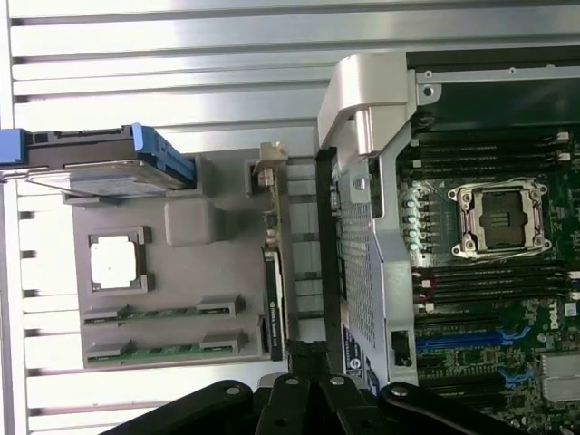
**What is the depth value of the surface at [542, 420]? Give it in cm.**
35 cm

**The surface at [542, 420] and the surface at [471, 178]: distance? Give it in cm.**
25 cm

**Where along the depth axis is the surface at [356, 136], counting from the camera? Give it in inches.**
8 in

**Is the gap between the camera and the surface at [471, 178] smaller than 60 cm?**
yep

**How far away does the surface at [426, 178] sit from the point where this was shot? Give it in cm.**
35 cm

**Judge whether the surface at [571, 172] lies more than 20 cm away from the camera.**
yep

